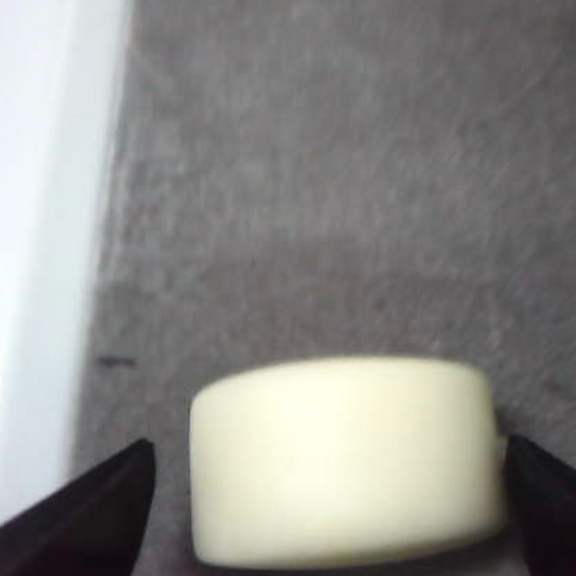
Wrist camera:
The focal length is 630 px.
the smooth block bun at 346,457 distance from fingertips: 0.015 meters
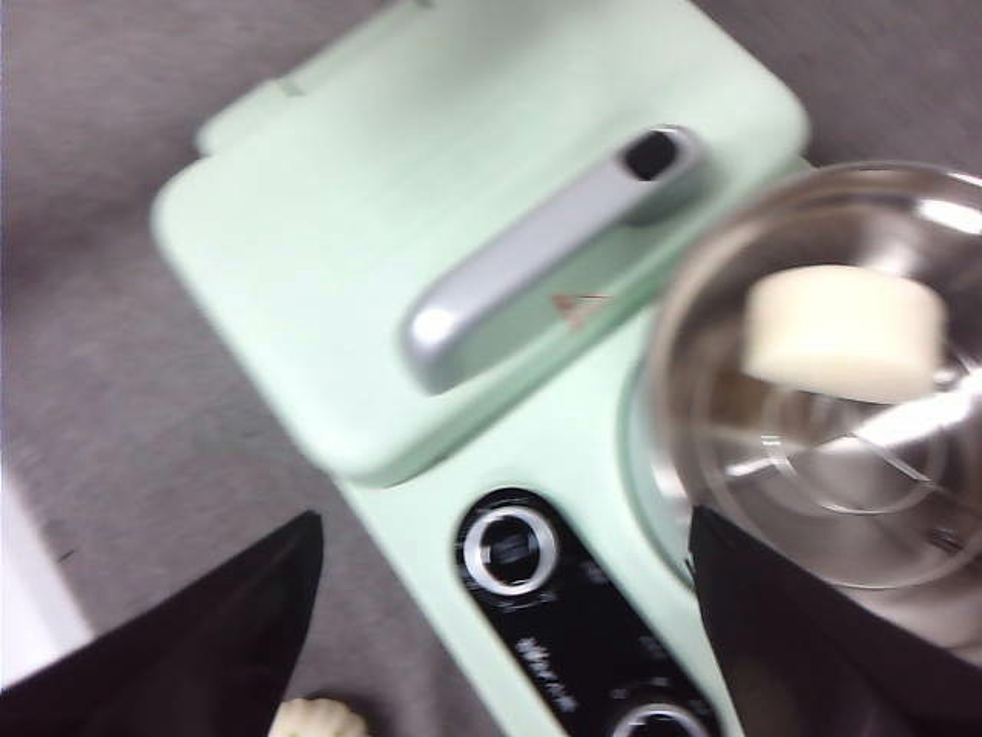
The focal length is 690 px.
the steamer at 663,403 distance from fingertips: 0.103 meters
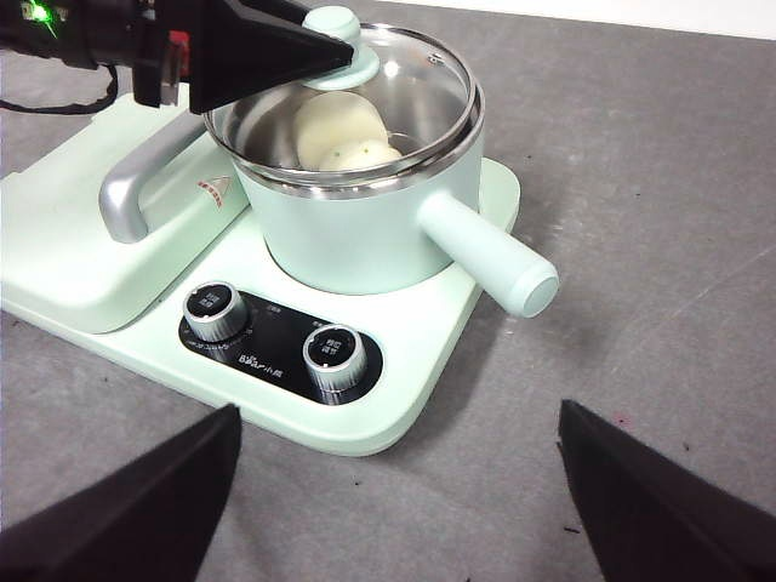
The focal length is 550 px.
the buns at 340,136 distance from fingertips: 0.270 meters
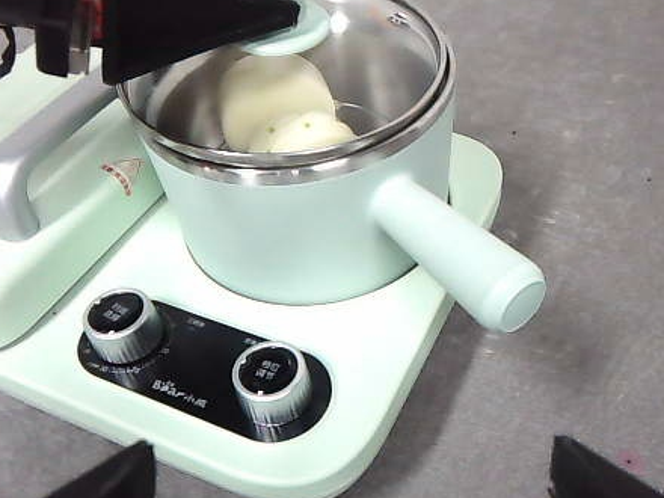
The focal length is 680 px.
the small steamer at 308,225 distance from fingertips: 0.194 meters
